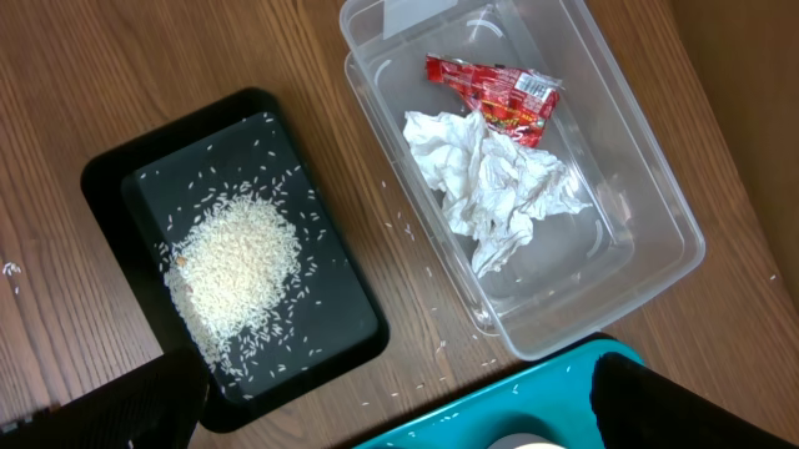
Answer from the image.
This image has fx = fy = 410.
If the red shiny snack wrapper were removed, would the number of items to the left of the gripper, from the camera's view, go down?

No

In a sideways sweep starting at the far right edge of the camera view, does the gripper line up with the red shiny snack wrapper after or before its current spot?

Before

